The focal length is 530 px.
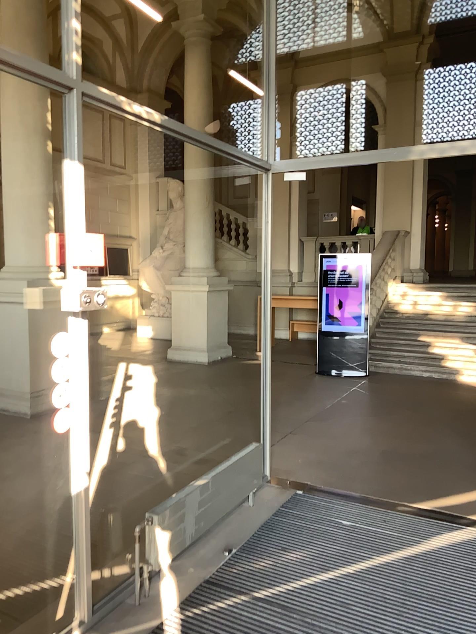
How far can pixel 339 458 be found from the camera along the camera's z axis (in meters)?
4.40

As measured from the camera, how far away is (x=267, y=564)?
281cm

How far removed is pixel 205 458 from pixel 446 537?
78.9 inches

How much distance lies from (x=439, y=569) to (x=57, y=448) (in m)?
3.12

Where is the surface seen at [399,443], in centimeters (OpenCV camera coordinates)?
(147, 121, 477)

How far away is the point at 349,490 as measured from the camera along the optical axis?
3.76m

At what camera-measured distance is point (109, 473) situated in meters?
3.91

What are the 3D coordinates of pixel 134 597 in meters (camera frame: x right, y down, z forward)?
(-0.49, 1.37, 2.52)

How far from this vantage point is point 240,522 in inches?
127

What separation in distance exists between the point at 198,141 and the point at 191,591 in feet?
7.64

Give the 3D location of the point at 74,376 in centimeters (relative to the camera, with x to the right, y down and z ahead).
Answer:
(-67, 27, 216)

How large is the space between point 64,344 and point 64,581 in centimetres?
117

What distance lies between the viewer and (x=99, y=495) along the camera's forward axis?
3.58 meters

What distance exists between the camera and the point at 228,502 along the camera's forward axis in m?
3.21

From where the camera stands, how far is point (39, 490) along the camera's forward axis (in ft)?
12.1

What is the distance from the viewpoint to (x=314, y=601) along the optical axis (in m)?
2.50
